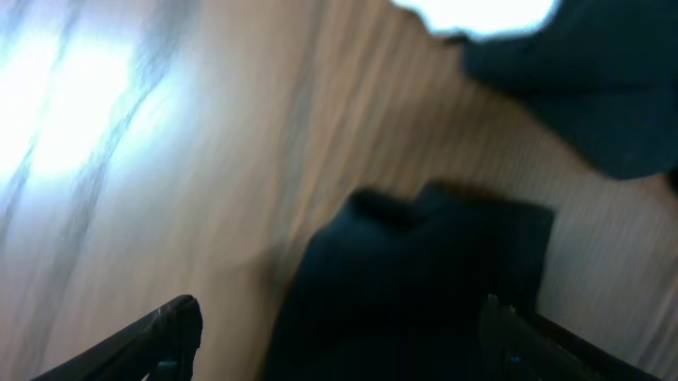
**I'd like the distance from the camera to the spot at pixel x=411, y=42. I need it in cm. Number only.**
12.0

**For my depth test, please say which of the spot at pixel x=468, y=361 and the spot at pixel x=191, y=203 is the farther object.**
spot at pixel x=468, y=361

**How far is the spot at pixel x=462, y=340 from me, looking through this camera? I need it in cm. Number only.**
14.1

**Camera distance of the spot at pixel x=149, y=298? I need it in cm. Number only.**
12.0

